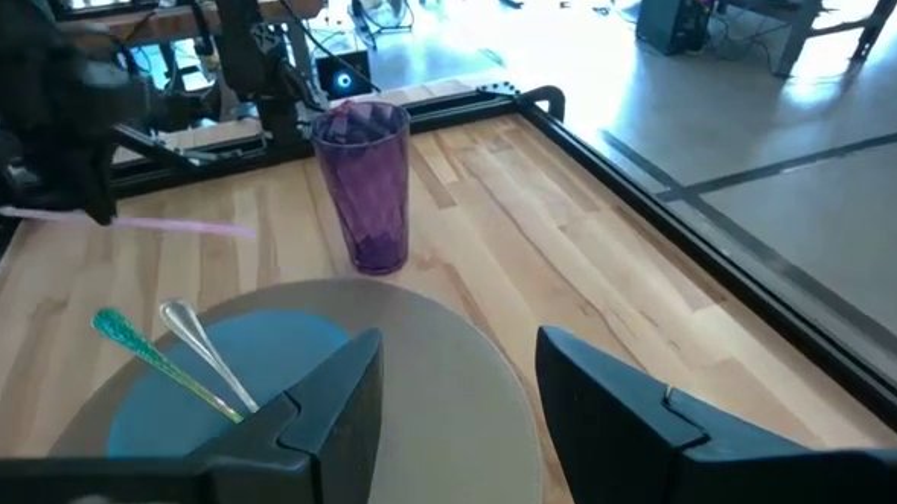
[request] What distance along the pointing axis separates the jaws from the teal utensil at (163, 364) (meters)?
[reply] 0.216
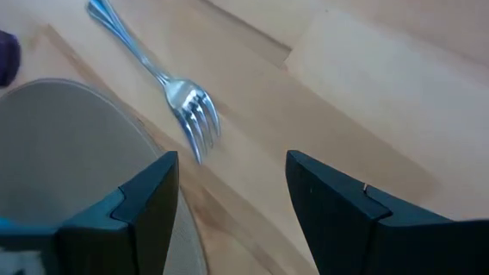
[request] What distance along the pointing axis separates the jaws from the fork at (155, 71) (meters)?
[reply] 0.110
